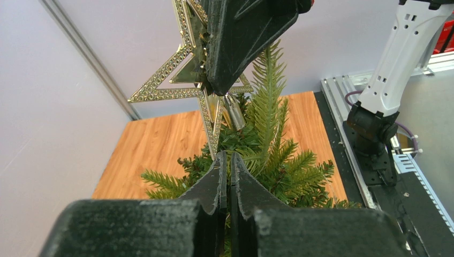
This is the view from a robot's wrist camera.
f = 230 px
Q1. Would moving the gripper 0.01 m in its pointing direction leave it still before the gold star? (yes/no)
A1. Yes.

